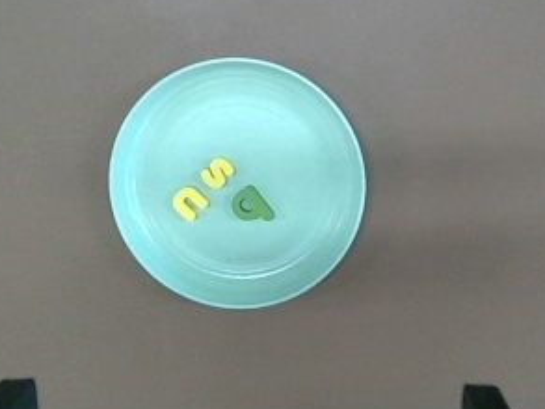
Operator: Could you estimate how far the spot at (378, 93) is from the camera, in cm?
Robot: 55.8 cm
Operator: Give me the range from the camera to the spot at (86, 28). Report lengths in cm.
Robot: 56.3 cm
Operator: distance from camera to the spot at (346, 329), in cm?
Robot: 60.5 cm
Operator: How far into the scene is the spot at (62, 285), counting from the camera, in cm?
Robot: 61.6 cm
